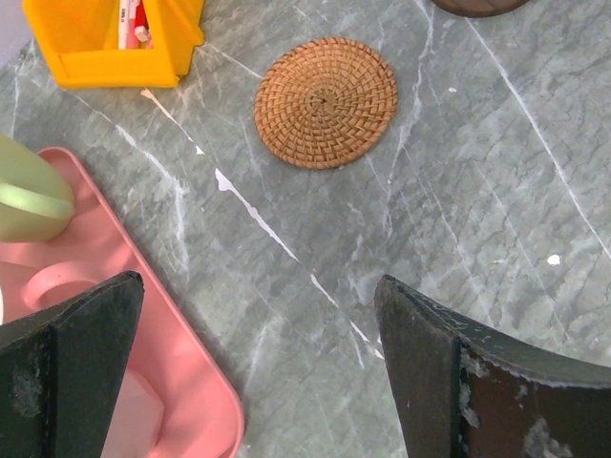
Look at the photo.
(1) Test: the woven coaster at (326, 100) width greater than 2in? Return a boolean.
Solution: true
(2) For the yellow bin and the pink tray, which is farther from the camera?
Solution: yellow bin
(3) How much distance separates the camera from the woven coaster at (326, 100) in inches?
Solution: 12.1
